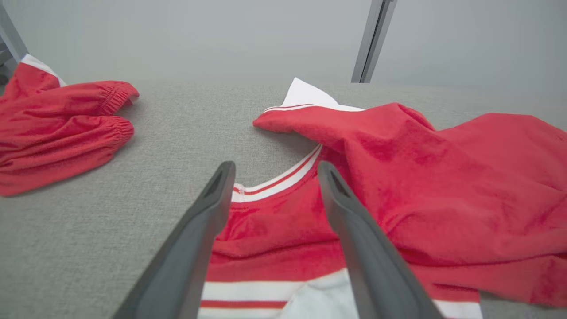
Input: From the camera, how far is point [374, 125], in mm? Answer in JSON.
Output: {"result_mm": 174}
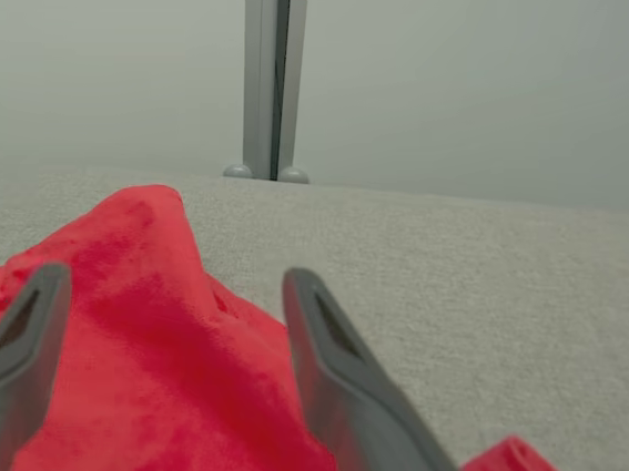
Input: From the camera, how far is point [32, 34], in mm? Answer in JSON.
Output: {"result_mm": 614}
